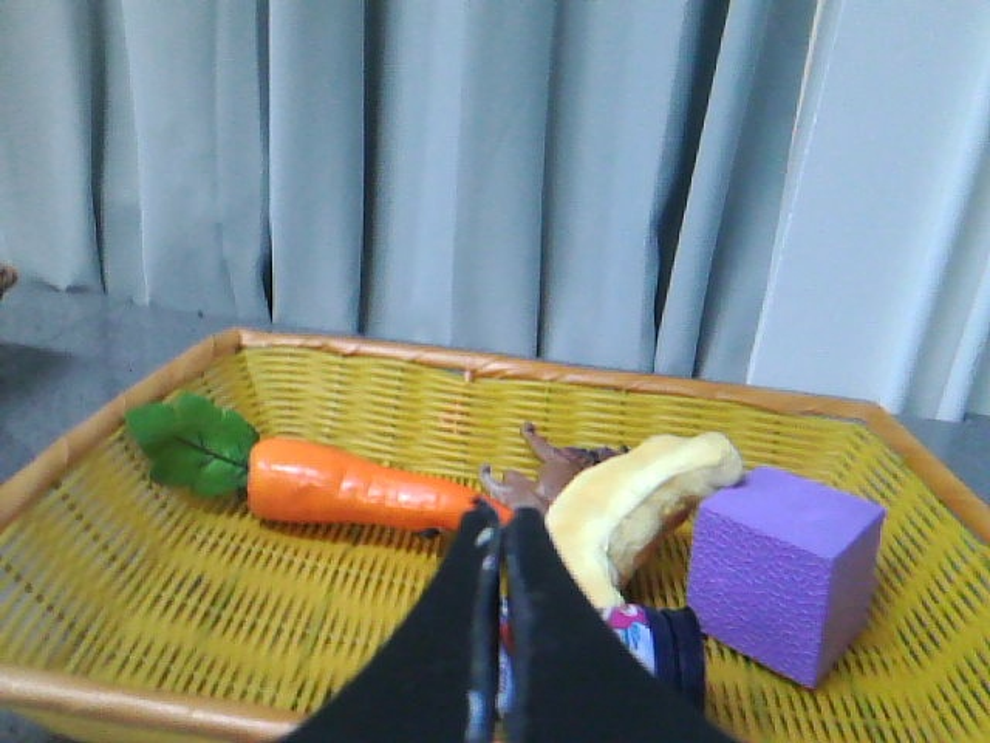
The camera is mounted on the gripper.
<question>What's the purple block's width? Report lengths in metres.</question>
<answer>0.084 m</answer>
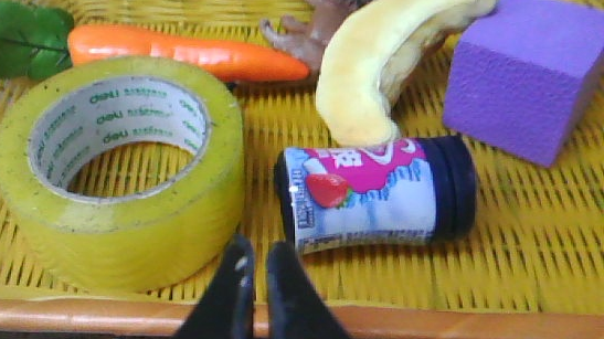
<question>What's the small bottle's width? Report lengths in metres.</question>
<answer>0.040 m</answer>
